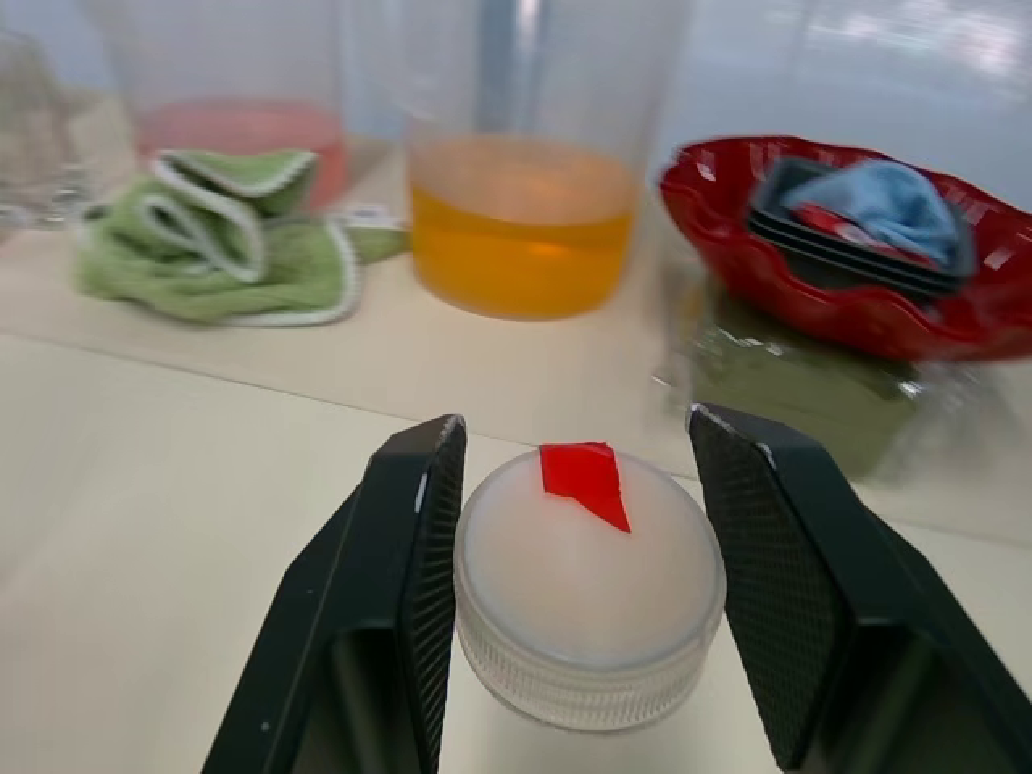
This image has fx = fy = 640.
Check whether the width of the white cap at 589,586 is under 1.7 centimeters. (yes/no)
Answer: No.
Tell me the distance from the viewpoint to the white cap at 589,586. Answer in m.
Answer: ~0.075 meters.
